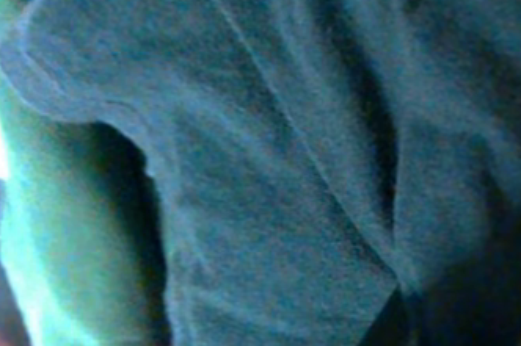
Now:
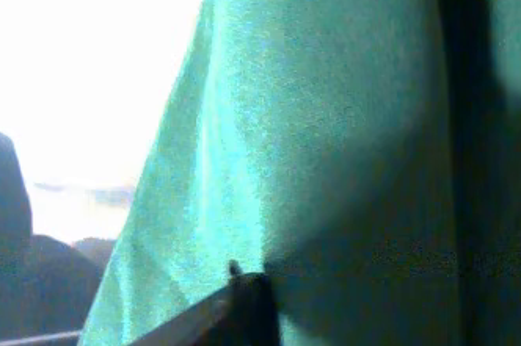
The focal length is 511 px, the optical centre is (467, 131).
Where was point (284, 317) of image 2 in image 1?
moved
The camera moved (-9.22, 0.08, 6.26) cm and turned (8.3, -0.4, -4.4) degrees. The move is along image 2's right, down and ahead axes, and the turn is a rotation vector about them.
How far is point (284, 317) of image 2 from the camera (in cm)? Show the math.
In image 1: it moved, so can't triangulate
Depth ≈ 8.6 cm
